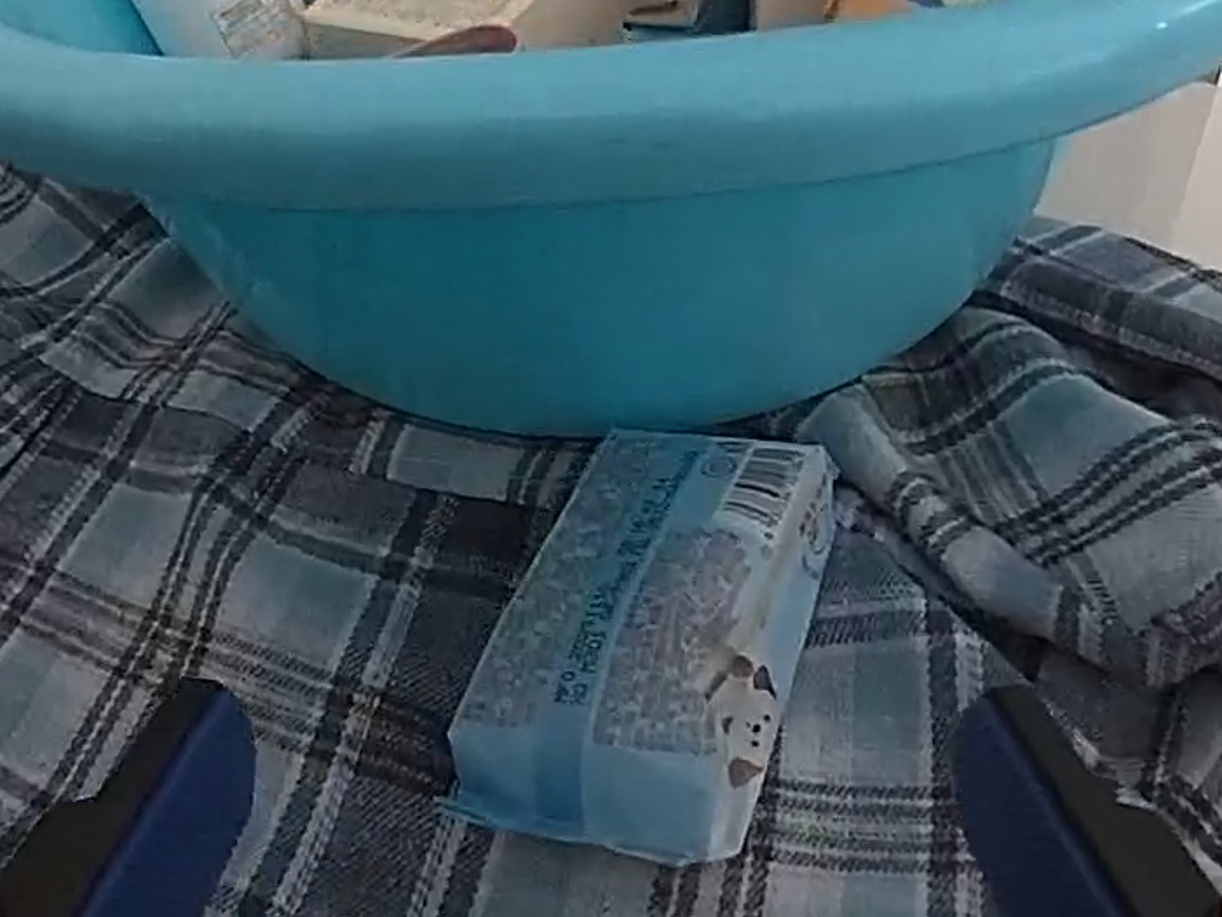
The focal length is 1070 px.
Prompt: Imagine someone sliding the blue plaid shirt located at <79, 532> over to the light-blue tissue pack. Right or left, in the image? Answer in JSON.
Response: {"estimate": "right"}

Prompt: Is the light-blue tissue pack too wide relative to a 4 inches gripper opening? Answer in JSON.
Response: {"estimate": false}

